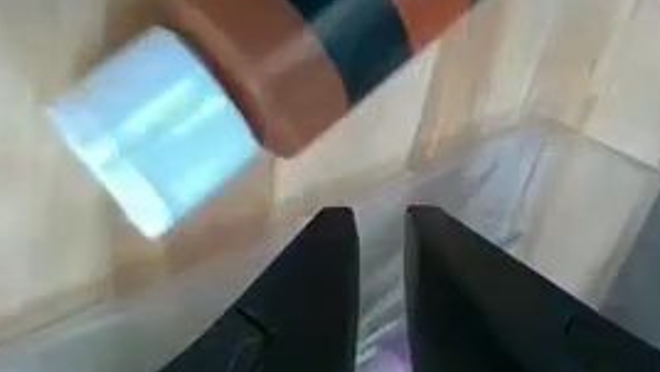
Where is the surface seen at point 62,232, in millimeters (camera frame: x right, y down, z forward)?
(-48, 8, 145)

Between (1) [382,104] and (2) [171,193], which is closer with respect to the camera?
(2) [171,193]

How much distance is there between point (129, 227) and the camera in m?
0.156

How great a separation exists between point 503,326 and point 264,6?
0.207ft

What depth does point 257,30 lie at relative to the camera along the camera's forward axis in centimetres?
11.4

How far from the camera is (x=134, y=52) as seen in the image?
0.389 feet

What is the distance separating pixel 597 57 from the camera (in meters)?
0.247

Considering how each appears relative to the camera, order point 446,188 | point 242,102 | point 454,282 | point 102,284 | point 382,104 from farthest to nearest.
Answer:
point 446,188, point 382,104, point 102,284, point 242,102, point 454,282

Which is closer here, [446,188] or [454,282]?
[454,282]

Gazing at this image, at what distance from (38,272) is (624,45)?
193mm

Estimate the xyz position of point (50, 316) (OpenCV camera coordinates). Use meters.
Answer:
(-0.054, 0.025, 0.156)

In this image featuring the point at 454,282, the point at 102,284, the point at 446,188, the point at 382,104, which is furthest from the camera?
the point at 446,188

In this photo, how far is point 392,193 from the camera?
20.9 cm

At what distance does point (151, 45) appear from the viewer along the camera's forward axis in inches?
4.64

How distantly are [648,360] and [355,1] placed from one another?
0.233ft

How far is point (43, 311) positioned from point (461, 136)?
4.65 inches

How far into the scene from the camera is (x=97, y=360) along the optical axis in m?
0.168

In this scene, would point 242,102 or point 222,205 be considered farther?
point 222,205

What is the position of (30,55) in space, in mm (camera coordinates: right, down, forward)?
(-46, -20, 119)

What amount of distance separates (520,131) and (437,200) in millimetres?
36

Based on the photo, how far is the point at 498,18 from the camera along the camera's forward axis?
0.197 m

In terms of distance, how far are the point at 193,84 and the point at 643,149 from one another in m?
0.251

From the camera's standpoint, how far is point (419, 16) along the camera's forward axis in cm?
12.8
